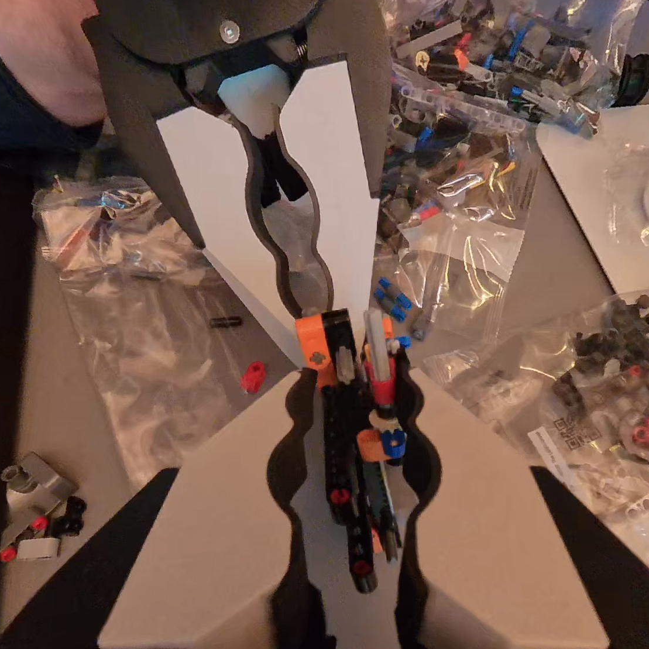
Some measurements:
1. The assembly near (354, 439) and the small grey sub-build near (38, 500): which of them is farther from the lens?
the small grey sub-build
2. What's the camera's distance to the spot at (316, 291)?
about 27.4 cm
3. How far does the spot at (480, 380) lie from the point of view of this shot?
about 23.8 cm
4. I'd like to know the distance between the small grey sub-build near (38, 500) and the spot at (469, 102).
about 35.5 cm
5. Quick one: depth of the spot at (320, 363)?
about 15.0 cm
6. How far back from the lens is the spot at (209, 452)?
about 9.6 cm
